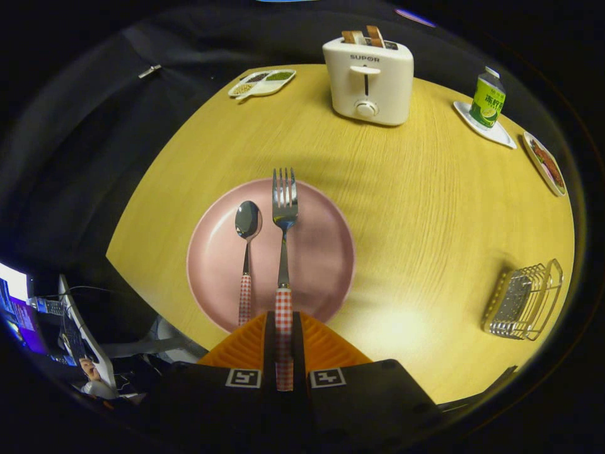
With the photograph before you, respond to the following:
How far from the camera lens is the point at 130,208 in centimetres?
36.2

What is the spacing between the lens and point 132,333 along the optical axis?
0.78 meters

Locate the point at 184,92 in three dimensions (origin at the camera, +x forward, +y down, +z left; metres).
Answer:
(0.620, -0.711, 0.505)

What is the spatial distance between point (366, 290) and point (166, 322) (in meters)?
1.40

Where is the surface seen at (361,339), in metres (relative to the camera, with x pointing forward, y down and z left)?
(0.190, 0.140, -0.068)

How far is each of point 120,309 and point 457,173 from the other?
56.37 inches

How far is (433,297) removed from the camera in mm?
188

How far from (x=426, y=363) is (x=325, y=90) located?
0.58 m

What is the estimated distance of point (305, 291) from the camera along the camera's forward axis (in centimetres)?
22.2

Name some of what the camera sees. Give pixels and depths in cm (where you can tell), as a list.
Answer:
- pink plate (319,252): 23.6 cm
- food dish (547,164)
- divided dish (262,83): 40.4 cm
- fork (284,214)
- yellow wooden table (432,208): 23.0 cm
- wire cutlery holder (527,299)

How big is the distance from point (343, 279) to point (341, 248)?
0.132 ft

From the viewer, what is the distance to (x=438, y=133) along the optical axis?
27.3 centimetres

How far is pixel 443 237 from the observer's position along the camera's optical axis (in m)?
0.21

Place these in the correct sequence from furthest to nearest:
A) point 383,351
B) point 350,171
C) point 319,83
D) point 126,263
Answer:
point 319,83, point 126,263, point 350,171, point 383,351

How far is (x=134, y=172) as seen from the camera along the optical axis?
63.2cm

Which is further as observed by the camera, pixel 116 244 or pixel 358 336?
pixel 116 244

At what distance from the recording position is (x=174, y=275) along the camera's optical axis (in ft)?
0.90

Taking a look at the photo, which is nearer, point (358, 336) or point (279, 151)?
point (358, 336)
